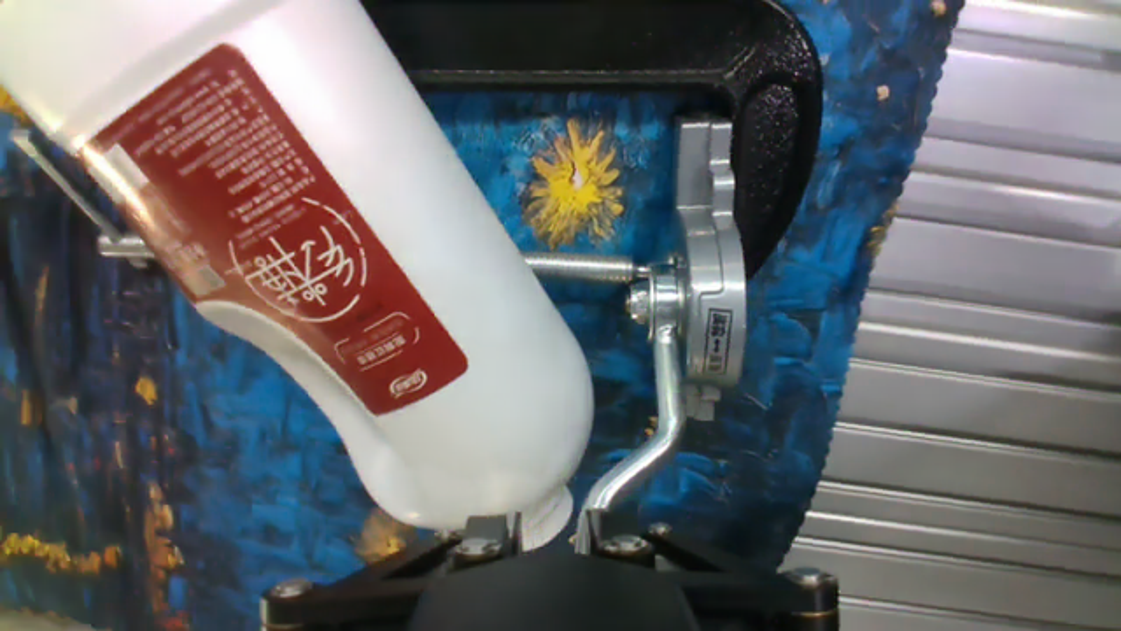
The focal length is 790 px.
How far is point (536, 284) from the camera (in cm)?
30.6
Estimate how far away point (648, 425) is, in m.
0.42
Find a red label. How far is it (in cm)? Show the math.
Position in the image: (247, 219)
Edge pixels: (152, 93), (388, 411)
Size in pixels = √((388 − 152)² + (411 − 93)²) = 396 px
Real size ≈ 13.1 cm
Distance from the camera = focal length × real size / size in pixels = 790 × 13.1 / 396 = 26.1 cm
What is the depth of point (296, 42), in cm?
24.9
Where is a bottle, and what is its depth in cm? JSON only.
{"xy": [239, 114], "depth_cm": 24.6}
